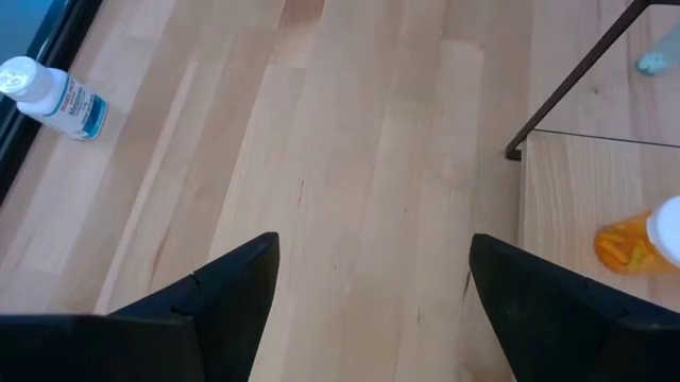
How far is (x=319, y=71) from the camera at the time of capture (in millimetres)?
381

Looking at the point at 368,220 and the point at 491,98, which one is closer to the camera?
the point at 368,220

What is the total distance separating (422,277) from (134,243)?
0.28m

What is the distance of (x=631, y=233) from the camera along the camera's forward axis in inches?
8.72

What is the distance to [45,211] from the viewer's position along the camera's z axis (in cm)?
35.8

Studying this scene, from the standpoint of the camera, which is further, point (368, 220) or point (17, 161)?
point (17, 161)

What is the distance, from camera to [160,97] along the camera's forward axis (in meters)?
0.39

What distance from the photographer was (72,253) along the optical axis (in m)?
0.34

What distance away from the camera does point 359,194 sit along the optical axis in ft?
1.10

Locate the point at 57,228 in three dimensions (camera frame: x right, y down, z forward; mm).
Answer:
(-295, 35, 351)

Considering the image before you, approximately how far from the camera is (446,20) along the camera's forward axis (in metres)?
0.39

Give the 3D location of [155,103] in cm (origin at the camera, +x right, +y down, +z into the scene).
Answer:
(-21.3, -10.4, 38.8)

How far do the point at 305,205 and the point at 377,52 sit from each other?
19.0cm

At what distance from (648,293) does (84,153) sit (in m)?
0.54

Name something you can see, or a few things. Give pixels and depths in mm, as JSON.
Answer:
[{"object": "orange bottle", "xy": [638, 240], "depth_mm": 216}]

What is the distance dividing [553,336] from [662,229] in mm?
188

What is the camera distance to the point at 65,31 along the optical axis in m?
0.41

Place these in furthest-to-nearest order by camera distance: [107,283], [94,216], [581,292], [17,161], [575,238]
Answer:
[17,161] → [94,216] → [107,283] → [575,238] → [581,292]
